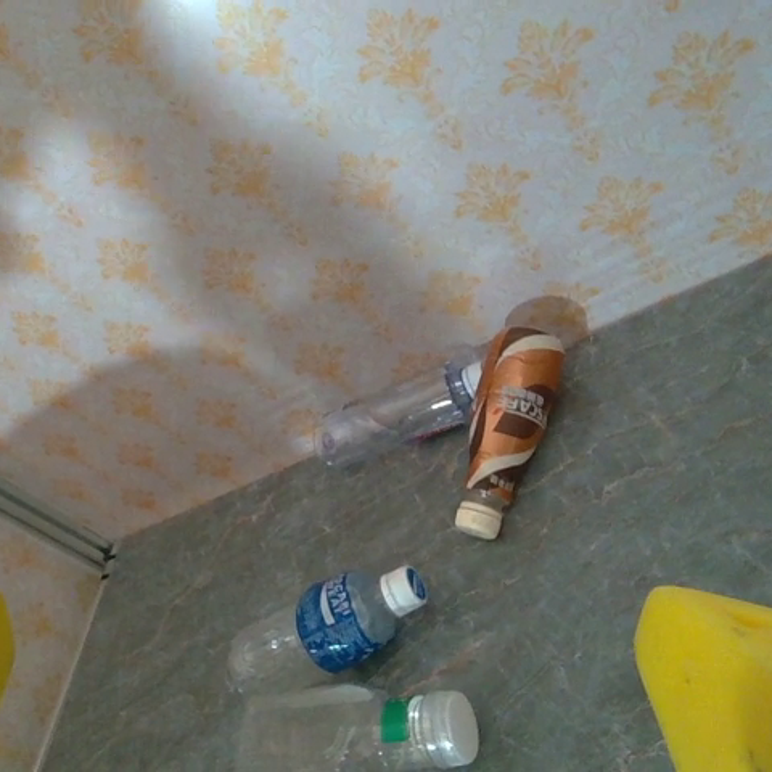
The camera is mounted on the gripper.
If a lidar swept both from the same distance, which of the blue-labelled bottle at column 341, row 620 or the white cap at column 402, row 587 would it hit with more beams?
Answer: The blue-labelled bottle.
Which would hide a smaller part of the camera image when carried close to the lens, the blue-labelled bottle at column 341, row 620 or the white cap at column 402, row 587?
Answer: The white cap.
